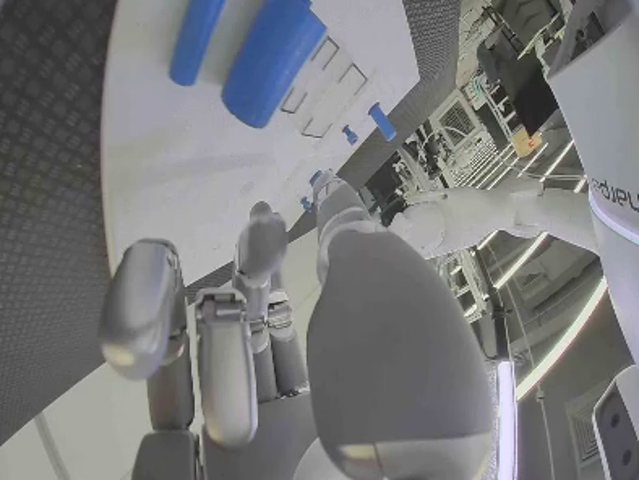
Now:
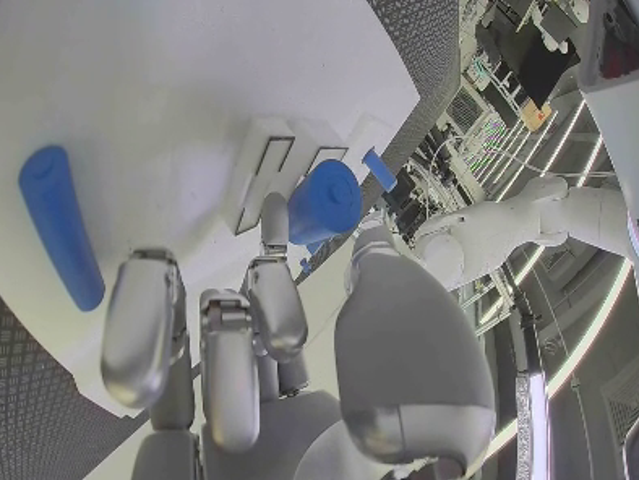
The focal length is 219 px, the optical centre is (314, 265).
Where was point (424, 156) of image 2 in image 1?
[414, 147]
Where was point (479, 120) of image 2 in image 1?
[470, 135]
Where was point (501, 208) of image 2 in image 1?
[482, 194]
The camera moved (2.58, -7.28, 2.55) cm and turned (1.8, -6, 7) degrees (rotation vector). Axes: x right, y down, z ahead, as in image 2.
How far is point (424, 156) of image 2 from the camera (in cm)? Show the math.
Match in image 1: (414, 147)
Lens distortion: too large to triangulate
Estimated depth ~ 68.6 cm
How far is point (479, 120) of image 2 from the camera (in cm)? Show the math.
Match in image 1: (470, 135)
Lens distortion: too large to triangulate
Estimated depth ~ 164.9 cm
